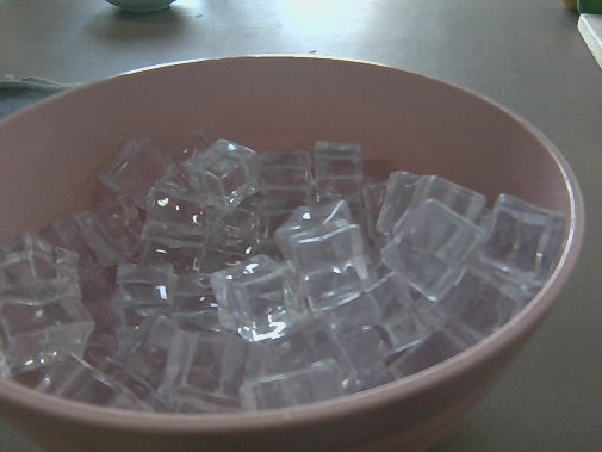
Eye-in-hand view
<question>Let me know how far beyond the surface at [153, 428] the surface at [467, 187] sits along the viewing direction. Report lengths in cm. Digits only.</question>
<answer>12.5</answer>
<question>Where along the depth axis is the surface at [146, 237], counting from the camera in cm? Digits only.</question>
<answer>22.4</answer>
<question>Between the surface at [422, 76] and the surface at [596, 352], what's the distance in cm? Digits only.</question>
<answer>14.0</answer>
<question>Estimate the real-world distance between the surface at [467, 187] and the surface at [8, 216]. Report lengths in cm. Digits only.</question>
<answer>17.6</answer>
